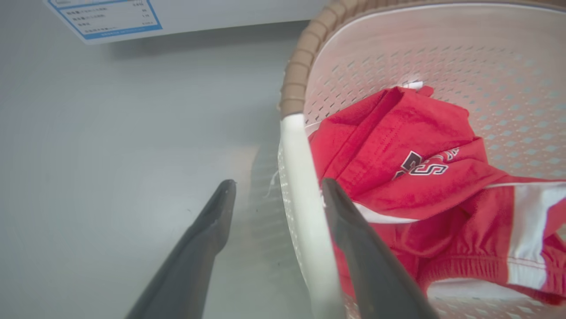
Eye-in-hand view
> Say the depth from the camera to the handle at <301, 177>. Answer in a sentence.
The handle at <301, 177> is at a depth of 7.8 cm.
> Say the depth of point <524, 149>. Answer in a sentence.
Point <524, 149> is at a depth of 22.4 cm.
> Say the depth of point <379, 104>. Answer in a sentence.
Point <379, 104> is at a depth of 20.0 cm.
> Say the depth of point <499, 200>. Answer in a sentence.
Point <499, 200> is at a depth of 15.5 cm.
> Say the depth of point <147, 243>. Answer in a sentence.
Point <147, 243> is at a depth of 22.6 cm.
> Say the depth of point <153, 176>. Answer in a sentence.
Point <153, 176> is at a depth of 23.8 cm.
